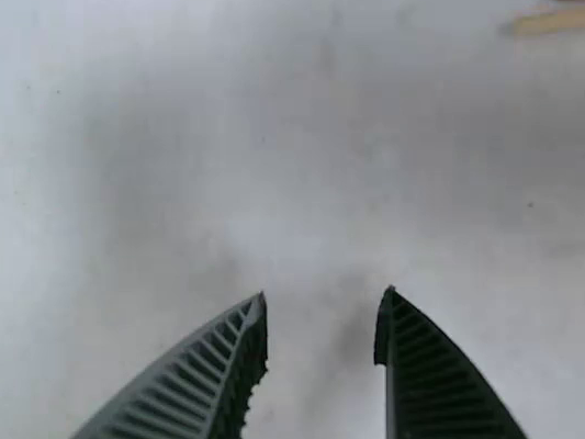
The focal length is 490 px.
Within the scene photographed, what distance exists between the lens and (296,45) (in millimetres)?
191

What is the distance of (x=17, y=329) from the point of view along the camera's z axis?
0.720 feet

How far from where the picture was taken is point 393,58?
0.178 m

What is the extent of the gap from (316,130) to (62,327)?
0.448 ft

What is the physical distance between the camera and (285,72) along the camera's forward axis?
191 mm

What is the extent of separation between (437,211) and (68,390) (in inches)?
6.50

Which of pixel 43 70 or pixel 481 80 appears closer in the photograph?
pixel 481 80

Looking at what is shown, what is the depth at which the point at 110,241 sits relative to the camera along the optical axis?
21.0cm

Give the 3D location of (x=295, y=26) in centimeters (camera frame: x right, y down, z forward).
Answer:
(0.1, -7.4, 19.2)

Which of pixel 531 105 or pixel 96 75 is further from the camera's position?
pixel 96 75

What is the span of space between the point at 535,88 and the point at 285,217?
0.095 meters

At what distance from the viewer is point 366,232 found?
0.573 ft

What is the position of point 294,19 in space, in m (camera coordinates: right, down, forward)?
(0.001, -0.077, 0.192)

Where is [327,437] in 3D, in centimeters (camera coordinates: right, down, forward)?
(1.2, 7.5, 17.1)

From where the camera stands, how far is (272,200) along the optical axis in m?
0.187

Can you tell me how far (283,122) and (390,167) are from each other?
1.76 inches

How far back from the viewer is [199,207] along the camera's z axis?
0.646 feet

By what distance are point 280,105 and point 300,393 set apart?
107 millimetres

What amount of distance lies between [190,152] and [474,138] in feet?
0.355

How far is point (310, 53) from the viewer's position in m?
0.189
